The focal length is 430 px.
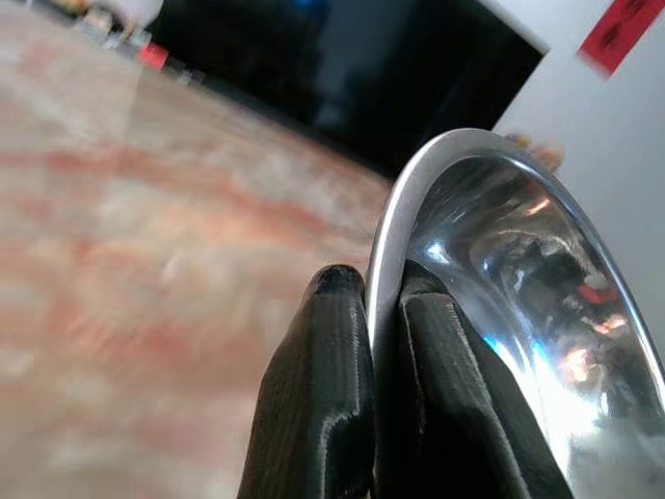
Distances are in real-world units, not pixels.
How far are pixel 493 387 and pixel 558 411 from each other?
13.8 centimetres

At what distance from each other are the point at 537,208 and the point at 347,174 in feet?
1.888

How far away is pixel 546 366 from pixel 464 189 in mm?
87

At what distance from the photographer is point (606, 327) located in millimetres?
171

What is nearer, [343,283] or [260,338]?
[343,283]

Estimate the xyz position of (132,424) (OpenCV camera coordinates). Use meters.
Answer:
(-0.085, 0.072, 0.175)

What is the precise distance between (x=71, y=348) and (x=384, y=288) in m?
0.174

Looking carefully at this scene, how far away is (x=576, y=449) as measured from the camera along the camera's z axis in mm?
167

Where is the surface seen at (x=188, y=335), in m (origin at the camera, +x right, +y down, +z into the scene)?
(-0.081, 0.046, 0.232)

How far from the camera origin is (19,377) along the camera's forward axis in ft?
0.553

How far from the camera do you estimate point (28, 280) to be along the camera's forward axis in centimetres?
20.9

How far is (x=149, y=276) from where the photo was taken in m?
0.254

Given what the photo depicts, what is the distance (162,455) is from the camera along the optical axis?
0.170m

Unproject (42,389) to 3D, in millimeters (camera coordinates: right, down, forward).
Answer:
(-119, 55, 170)

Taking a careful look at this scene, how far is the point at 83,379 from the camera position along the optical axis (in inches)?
7.12

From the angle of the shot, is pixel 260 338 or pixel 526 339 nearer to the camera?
pixel 526 339

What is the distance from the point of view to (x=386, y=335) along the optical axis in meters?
0.076

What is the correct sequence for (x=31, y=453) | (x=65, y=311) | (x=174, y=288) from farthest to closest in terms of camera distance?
(x=174, y=288) > (x=65, y=311) > (x=31, y=453)

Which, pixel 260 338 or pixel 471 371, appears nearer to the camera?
pixel 471 371

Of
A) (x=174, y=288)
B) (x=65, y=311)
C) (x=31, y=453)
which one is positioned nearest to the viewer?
(x=31, y=453)

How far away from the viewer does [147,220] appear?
301 millimetres

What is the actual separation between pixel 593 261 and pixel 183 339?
0.198 metres

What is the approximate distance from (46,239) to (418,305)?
0.243m
